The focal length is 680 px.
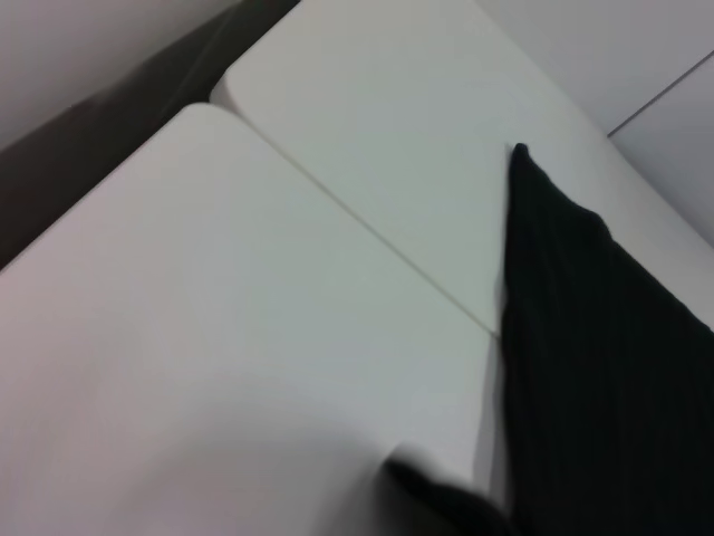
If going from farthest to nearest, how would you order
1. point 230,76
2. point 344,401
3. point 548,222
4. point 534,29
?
1. point 534,29
2. point 548,222
3. point 230,76
4. point 344,401

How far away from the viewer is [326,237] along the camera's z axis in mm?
361

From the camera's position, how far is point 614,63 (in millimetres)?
862

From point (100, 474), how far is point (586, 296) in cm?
41.7

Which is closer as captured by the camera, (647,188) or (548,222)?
(548,222)

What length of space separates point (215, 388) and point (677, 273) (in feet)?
2.149

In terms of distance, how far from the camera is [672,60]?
846 mm

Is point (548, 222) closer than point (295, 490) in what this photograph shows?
No

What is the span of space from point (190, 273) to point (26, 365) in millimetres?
82

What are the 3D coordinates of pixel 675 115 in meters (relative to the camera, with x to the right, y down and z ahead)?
(0.418, -0.202, 0.881)

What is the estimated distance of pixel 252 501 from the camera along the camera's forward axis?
24.0cm

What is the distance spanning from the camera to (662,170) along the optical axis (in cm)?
92.1

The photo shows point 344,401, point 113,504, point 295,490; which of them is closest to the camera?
point 113,504

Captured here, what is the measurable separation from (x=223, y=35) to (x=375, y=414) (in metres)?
0.363

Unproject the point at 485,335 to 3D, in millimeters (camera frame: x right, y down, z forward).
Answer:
(83, 38, 413)

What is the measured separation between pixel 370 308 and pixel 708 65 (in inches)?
27.76

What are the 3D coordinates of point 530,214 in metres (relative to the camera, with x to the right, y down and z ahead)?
(0.147, -0.047, 0.553)

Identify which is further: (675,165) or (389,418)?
(675,165)

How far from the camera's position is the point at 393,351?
1.126 feet

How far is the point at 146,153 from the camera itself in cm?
30.8

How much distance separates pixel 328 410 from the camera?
0.290 metres

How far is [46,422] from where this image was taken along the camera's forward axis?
0.682ft

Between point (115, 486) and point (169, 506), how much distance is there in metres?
0.019
